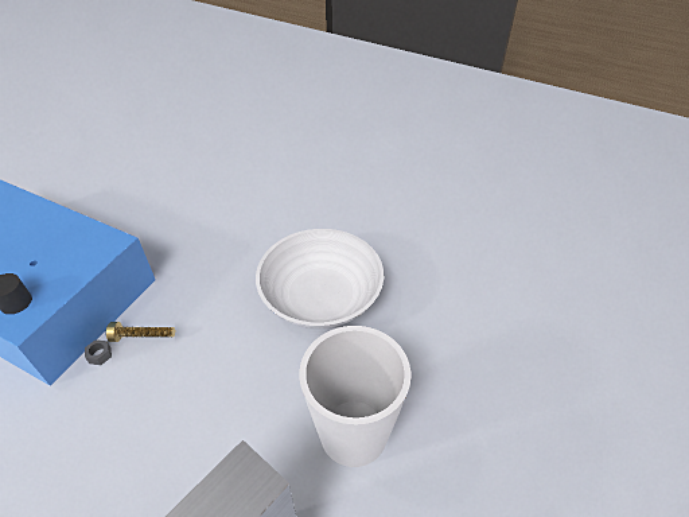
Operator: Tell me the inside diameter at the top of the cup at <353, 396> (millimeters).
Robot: 55 millimetres
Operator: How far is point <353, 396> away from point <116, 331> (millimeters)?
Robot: 186 millimetres
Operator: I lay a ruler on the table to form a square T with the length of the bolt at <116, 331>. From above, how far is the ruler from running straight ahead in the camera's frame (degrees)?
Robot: 1°
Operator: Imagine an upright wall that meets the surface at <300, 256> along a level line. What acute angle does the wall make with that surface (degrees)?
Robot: 44°
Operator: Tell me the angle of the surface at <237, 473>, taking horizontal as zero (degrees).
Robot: 0°
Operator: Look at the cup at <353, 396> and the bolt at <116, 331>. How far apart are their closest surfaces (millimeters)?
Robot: 130 millimetres
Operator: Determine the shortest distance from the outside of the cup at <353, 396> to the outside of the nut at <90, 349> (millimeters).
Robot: 166 millimetres
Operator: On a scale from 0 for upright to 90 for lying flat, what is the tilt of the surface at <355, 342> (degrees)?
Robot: 6°
